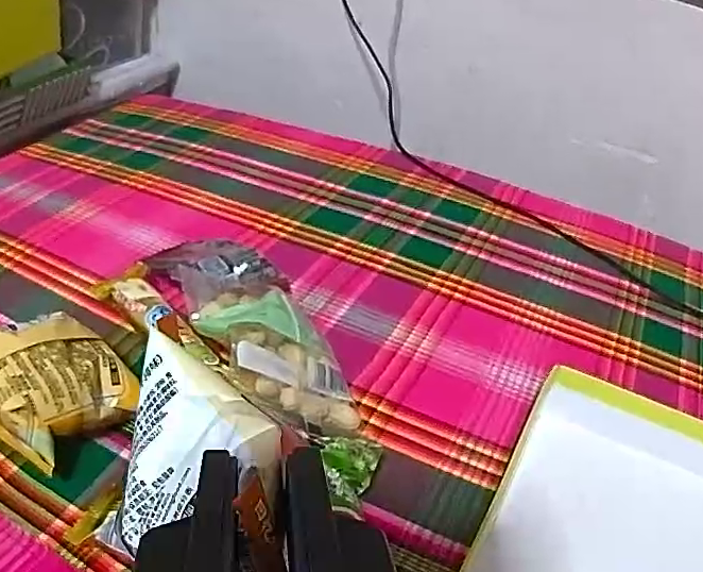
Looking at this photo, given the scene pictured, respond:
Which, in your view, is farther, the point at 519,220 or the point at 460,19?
the point at 460,19

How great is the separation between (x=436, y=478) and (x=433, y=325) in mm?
121

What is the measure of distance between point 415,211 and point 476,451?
0.26m

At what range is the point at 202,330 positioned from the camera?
0.31m

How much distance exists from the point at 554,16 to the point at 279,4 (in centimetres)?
34.5

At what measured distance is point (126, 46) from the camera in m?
0.84

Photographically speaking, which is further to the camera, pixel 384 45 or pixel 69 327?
pixel 384 45

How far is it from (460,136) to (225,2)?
0.36 meters

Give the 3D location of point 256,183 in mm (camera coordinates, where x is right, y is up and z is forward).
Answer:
(-79, 86, 542)

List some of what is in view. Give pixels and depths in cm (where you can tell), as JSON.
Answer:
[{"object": "yellow snack bag", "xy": [36, 384], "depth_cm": 25.7}, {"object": "black cable", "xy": [525, 214]}, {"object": "white snack packet", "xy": [169, 437], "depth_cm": 13.6}, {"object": "plaid tablecloth", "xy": [472, 256], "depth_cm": 48.1}]

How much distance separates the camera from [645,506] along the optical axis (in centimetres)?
29.5

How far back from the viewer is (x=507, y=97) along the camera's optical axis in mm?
722

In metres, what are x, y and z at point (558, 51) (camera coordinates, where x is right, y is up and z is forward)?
(0.236, 0.258, 0.672)

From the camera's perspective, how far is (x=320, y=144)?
0.63 metres

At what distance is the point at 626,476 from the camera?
12.23 inches

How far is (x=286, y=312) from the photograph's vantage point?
12.63 inches

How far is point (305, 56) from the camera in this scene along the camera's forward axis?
802 mm

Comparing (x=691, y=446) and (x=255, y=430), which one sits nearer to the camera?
(x=255, y=430)
